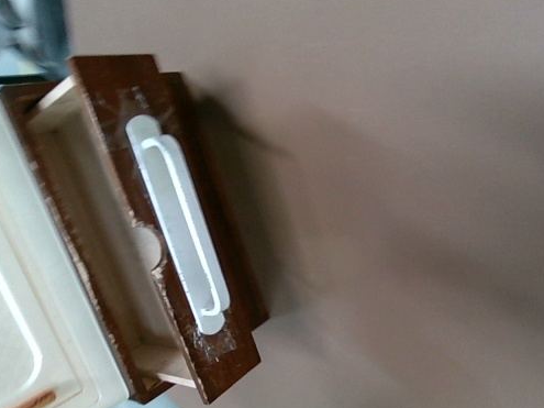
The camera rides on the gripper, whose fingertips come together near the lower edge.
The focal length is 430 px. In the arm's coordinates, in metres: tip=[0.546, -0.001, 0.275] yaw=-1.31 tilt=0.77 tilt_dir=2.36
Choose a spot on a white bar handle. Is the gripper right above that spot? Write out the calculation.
White bar handle: at (184, 236)
Where the gripper would land: (496, 190)
Error right in the image ≈ -0.219 m
Error up in the image ≈ -0.048 m
Image right, in the arm's axes = (cos(yaw), sin(yaw)) = (cos(-1.31), sin(-1.31)) = (0.258, -0.966)
Image up, in the arm's axes = (-sin(yaw), cos(yaw)) = (0.966, 0.258)
Move = error right × image right + error up × image up = -0.219 × (0.258, -0.966) + (-0.048) × (0.966, 0.258) = (-0.103, 0.199) m
Target = tip + move = (0.546, -0.001) + (-0.103, 0.199) = (0.443, 0.198) m
Distance to move = √((-0.103)² + 0.199²) = 0.224 m
Lined up (within 0.02 m)? 0.224 ≥ 0.02, so no
